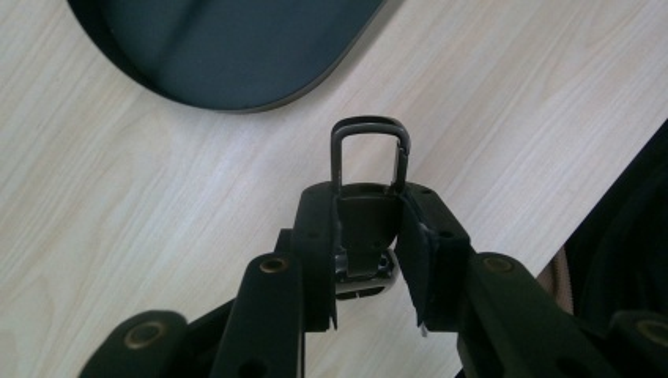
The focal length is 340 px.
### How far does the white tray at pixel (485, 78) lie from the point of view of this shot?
Not visible

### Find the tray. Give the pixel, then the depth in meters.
(229, 48), 0.194 meters

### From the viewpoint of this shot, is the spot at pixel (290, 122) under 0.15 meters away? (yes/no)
No

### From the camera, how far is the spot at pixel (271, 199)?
Roughly 0.207 meters

